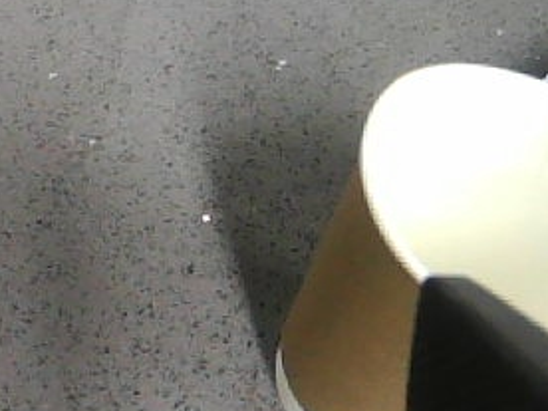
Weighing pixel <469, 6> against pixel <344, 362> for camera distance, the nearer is pixel <344, 362>.
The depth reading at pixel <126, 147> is 40 centimeters.
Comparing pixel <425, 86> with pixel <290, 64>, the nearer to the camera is pixel <425, 86>.
